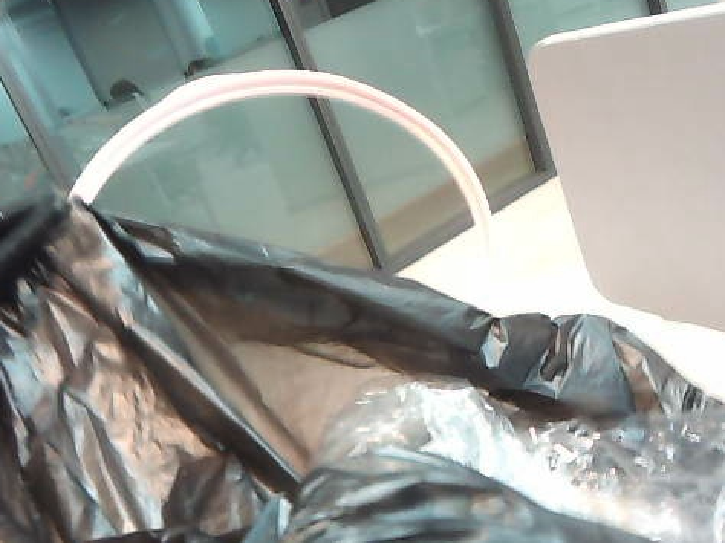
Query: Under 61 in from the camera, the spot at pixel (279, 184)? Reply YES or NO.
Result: NO.
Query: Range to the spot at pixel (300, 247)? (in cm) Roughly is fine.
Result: 308 cm.
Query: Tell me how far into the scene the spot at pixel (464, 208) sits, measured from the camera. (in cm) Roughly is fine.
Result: 340 cm.
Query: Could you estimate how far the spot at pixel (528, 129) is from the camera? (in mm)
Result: 3487 mm.
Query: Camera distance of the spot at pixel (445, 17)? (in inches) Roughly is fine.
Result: 127 in.
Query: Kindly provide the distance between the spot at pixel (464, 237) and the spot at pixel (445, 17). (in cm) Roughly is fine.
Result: 103 cm.
